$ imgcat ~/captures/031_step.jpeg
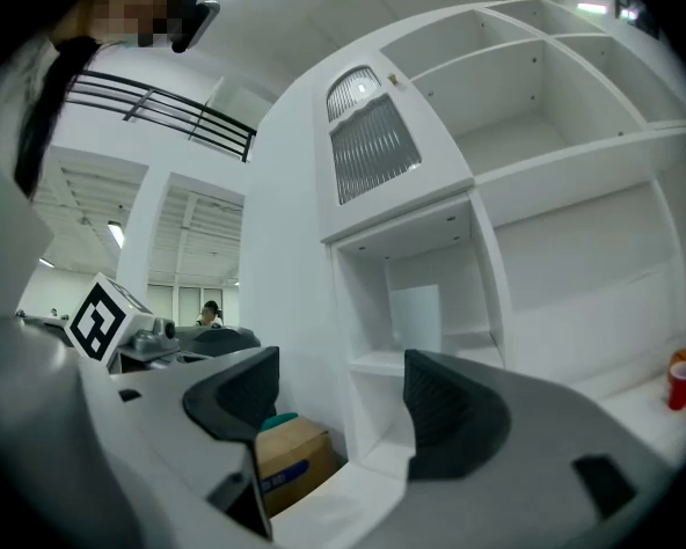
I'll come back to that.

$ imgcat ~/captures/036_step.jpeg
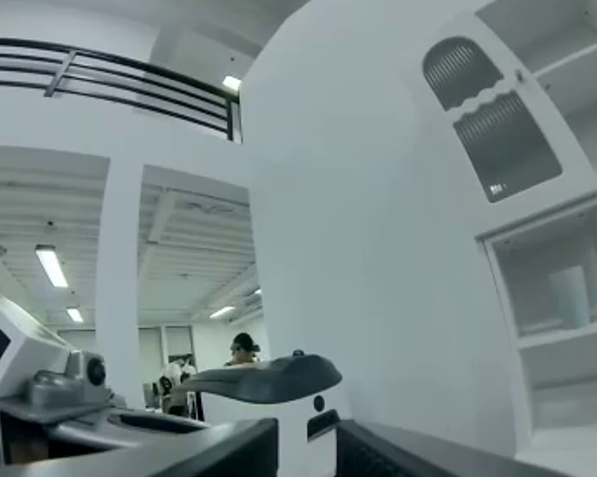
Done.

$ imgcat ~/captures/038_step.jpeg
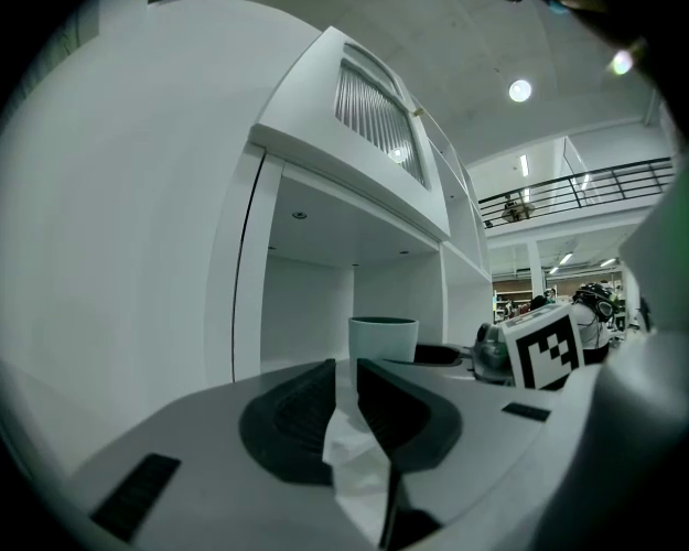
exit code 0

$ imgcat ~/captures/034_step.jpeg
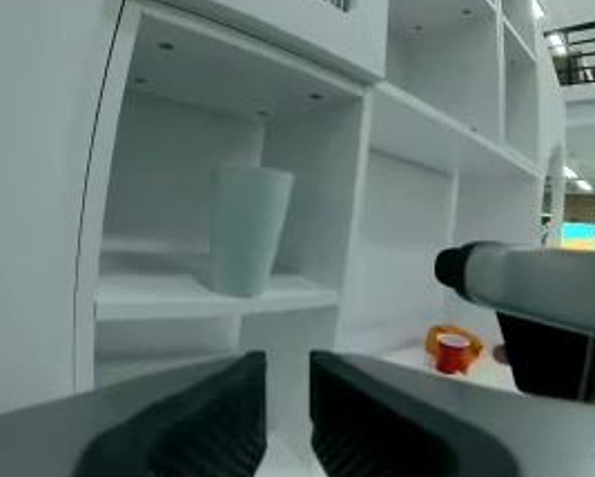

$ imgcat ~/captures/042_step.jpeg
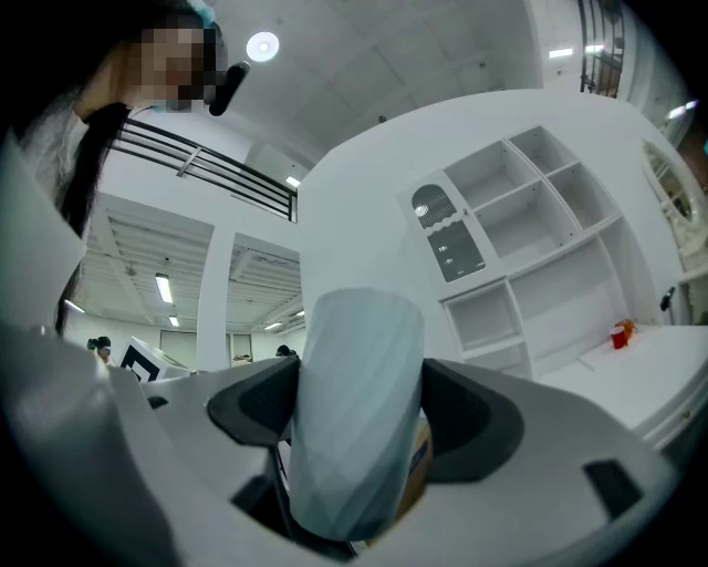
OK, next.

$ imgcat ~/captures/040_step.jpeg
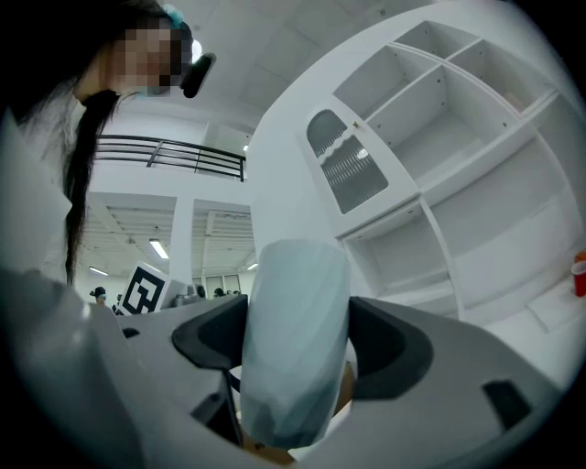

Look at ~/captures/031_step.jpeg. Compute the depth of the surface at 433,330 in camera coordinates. 23.6 cm.
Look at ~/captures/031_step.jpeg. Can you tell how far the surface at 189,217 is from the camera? 178.4 cm.
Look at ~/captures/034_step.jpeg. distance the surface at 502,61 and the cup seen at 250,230 66.4 cm.
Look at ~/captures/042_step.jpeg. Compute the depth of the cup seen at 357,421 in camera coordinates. 6.1 cm.
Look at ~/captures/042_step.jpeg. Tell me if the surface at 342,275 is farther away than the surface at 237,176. No.
